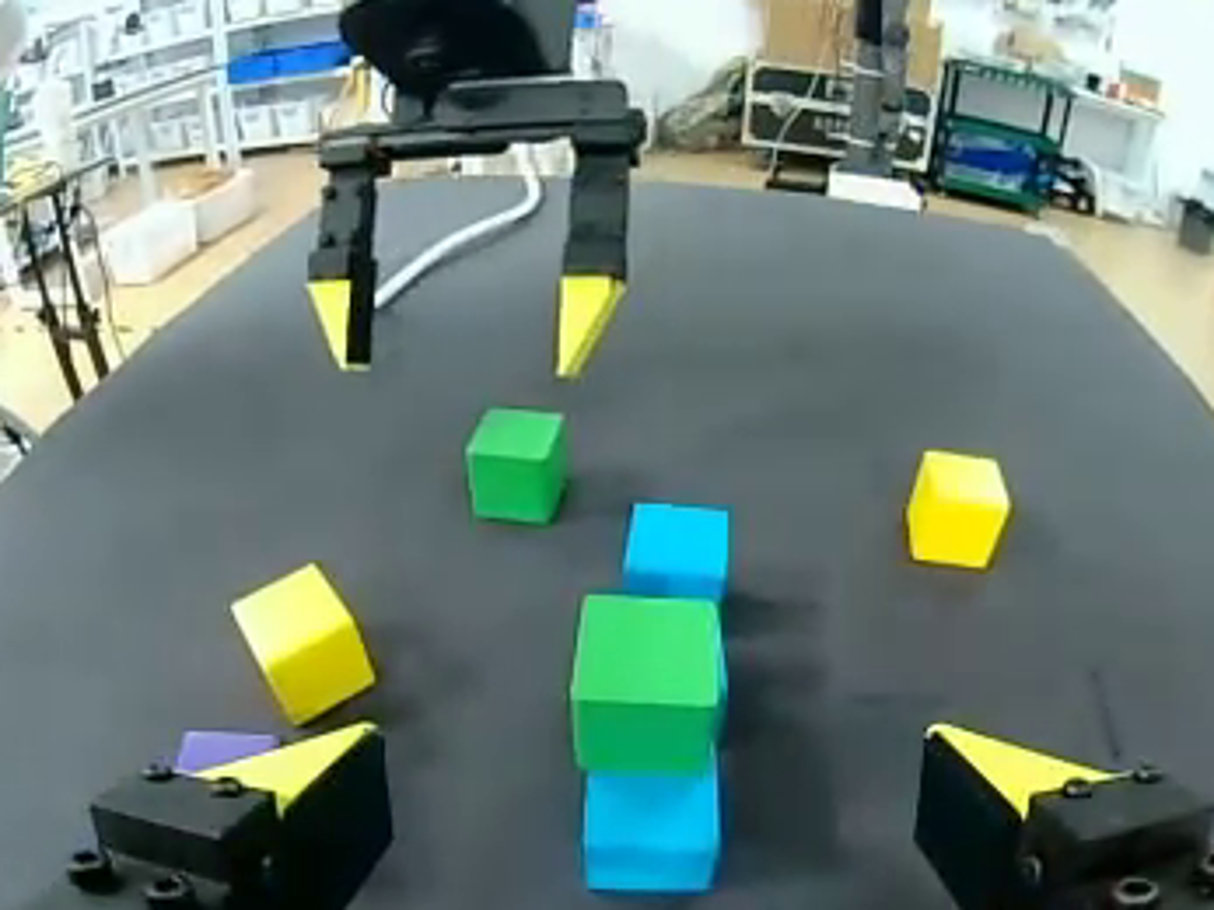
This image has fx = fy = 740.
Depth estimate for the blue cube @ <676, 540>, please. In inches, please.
around 8.9 in
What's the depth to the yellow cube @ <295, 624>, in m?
around 0.184 m
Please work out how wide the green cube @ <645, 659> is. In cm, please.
around 3.0 cm
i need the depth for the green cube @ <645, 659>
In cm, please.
around 15.2 cm
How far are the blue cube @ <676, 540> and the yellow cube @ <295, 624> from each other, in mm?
around 116 mm
